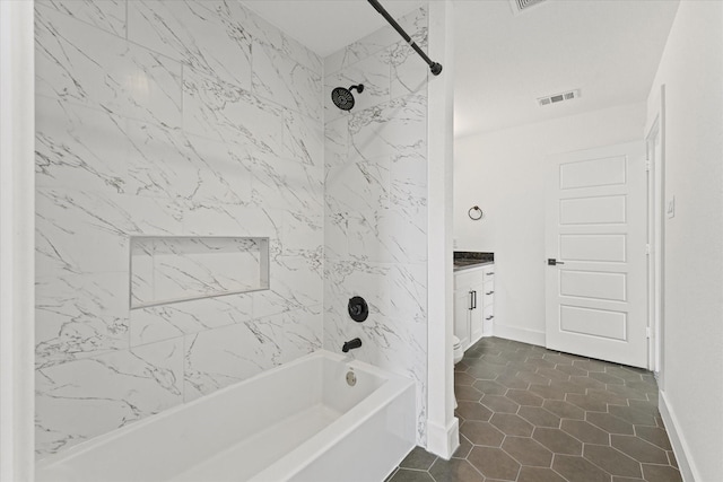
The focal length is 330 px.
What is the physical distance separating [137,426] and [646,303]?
3.89 m

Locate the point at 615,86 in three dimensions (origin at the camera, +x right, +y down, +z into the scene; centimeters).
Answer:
(216, -132, 282)

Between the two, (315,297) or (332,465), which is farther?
(315,297)

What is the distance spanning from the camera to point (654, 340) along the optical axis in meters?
2.93

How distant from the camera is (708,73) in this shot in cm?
135

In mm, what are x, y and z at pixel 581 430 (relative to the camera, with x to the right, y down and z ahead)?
(1349, 1165, 2031)

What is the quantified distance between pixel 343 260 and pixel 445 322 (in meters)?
0.79

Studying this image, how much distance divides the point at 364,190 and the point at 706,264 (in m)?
1.64

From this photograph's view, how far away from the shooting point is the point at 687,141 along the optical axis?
1.64 meters

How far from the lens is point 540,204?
3711 millimetres

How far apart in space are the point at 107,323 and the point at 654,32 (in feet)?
11.3

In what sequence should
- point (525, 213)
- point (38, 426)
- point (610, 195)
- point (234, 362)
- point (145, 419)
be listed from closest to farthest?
point (38, 426), point (145, 419), point (234, 362), point (610, 195), point (525, 213)

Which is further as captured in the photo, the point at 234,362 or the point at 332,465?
the point at 234,362

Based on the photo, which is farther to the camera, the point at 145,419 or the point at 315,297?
the point at 315,297

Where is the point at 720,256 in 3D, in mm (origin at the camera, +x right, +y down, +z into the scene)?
(1300, 57, 1199)

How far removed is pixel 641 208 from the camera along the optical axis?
301 cm

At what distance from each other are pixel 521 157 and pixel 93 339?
4.09m

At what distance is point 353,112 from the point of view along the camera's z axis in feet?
7.15

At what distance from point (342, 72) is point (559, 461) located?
8.69 feet

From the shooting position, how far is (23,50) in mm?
411

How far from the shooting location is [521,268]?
3.85m

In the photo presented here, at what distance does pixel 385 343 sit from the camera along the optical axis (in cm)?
203

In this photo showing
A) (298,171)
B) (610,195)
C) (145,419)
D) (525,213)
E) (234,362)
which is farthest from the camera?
(525,213)
